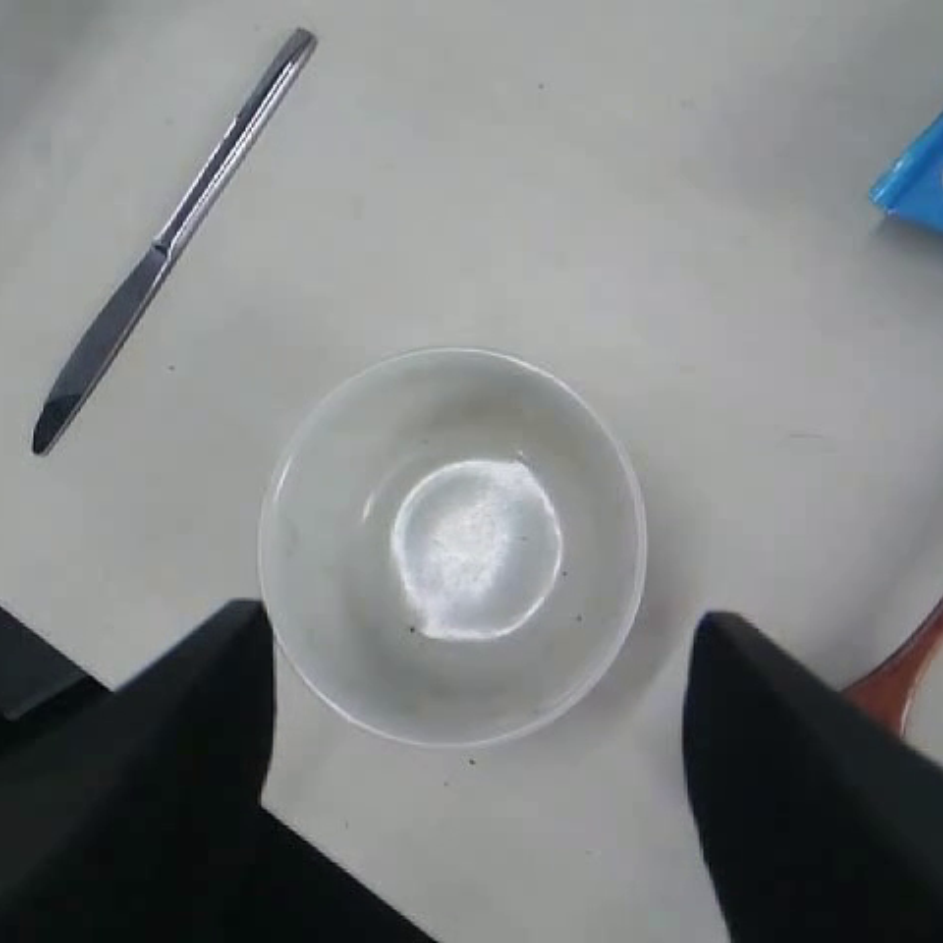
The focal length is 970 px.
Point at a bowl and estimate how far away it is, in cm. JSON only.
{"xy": [454, 549], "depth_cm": 35.2}
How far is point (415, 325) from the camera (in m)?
0.380
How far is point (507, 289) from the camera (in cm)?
37.4
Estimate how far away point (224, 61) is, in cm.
42.3
